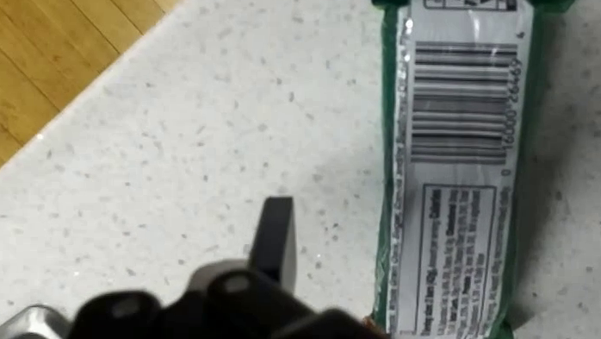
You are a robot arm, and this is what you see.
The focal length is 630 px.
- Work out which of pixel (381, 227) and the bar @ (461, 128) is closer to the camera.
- the bar @ (461, 128)
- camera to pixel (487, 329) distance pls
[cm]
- about 18.6 centimetres
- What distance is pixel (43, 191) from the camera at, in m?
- about 0.222 metres
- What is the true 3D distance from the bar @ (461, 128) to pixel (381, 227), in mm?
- about 44 millimetres
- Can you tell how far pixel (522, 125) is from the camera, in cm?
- about 15.6 centimetres
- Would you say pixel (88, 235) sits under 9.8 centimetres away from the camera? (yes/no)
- no
